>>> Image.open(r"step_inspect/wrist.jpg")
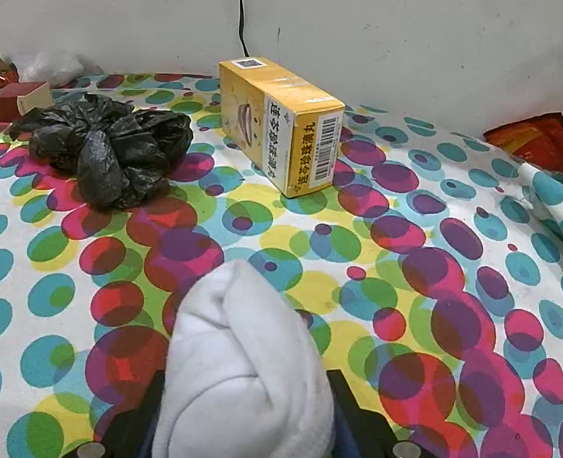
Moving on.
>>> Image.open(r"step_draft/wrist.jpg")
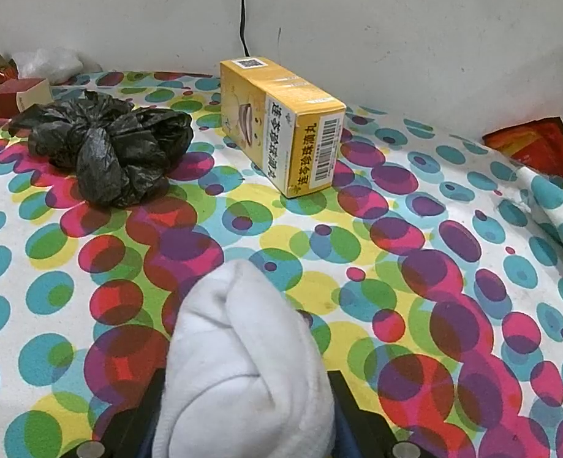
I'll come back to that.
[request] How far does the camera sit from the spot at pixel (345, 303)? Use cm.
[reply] 15.3 cm
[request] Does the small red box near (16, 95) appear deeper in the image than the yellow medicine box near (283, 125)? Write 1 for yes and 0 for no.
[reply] 1
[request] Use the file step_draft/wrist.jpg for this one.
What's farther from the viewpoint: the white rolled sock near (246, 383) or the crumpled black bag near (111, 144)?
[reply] the crumpled black bag
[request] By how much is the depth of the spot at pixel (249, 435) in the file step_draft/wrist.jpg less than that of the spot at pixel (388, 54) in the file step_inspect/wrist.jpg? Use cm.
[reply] 19.9 cm
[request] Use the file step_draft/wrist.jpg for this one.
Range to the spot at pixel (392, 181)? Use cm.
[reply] 22.2 cm
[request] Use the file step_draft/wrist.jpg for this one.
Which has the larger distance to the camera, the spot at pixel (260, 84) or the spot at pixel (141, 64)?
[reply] the spot at pixel (141, 64)
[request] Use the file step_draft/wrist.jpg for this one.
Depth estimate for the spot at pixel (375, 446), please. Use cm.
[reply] 7.1 cm
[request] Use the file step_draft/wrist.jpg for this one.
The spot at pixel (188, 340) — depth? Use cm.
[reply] 8.4 cm
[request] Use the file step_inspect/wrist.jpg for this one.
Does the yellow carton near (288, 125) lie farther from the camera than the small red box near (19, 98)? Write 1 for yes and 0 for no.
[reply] 0
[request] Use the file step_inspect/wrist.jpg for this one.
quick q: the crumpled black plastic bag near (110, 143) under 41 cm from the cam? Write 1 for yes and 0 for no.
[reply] 1
